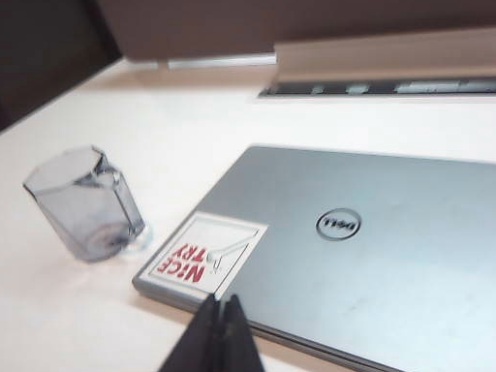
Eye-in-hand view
Compared with the laptop, is the cup down or up in the picture?
(A) up (B) down
-> (A) up
Measured against the cup, does the laptop sit left or right in the frame?
(A) right (B) left
-> (A) right
